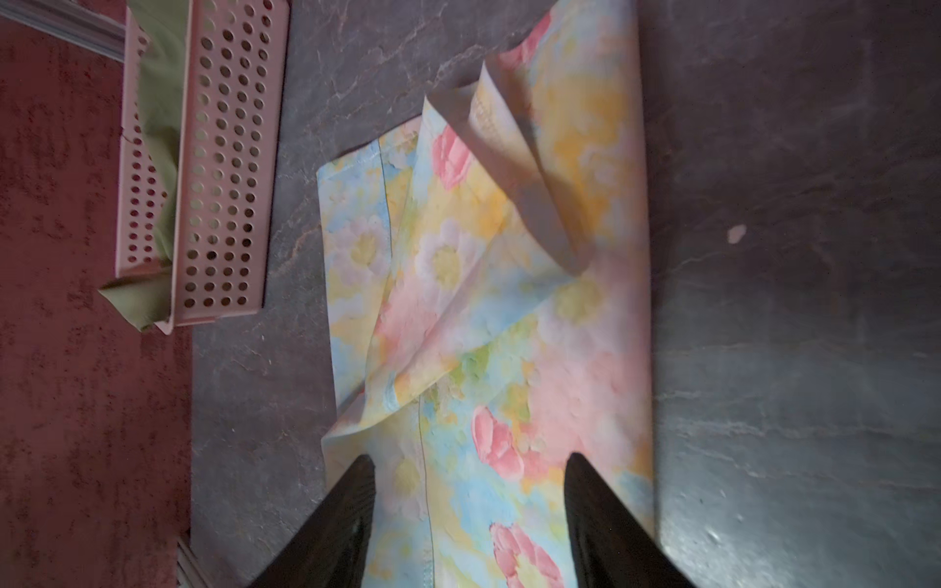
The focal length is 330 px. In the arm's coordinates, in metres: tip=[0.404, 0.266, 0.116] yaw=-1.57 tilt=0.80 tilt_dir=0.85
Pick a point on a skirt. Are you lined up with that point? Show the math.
Skirt: at (509, 315)
Going straight down, the gripper lands at: (555, 406)
Error right in the picture ≈ -0.019 m
Error up in the picture ≈ 0.039 m
Picture right, in the arm's axes = (cos(yaw), sin(yaw)) = (cos(-1.57), sin(-1.57)) = (0.001, -1.000)
Picture up, in the arm's axes = (-sin(yaw), cos(yaw)) = (1.000, 0.001)
Move = error right * picture right + error up * picture up = -0.019 * (0.001, -1.000) + 0.039 * (1.000, 0.001) = (0.039, 0.019) m
Goal = tip + move = (0.404, 0.266) + (0.039, 0.019) = (0.443, 0.285) m
Length of the move = sqrt(0.039^2 + 0.019^2) = 0.043 m
Lined up (within 0.02 m)? 0.043 >= 0.02, so no
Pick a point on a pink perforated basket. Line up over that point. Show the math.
Pink perforated basket: at (223, 152)
Going straight down, the gripper lands at: (555, 406)
Error right in the picture ≈ -0.315 m
Error up in the picture ≈ 0.178 m
Picture right, in the arm's axes = (cos(yaw), sin(yaw)) = (cos(-1.57), sin(-1.57)) = (0.001, -1.000)
Picture up, in the arm's axes = (-sin(yaw), cos(yaw)) = (1.000, 0.001)
Move = error right * picture right + error up * picture up = -0.315 * (0.001, -1.000) + 0.178 * (1.000, 0.001) = (0.178, 0.315) m
Goal = tip + move = (0.404, 0.266) + (0.178, 0.315) = (0.582, 0.581) m
Length of the move = sqrt(0.178^2 + 0.315^2) = 0.362 m
Already lined up (within 0.02 m)? 0.362 >= 0.02, so no
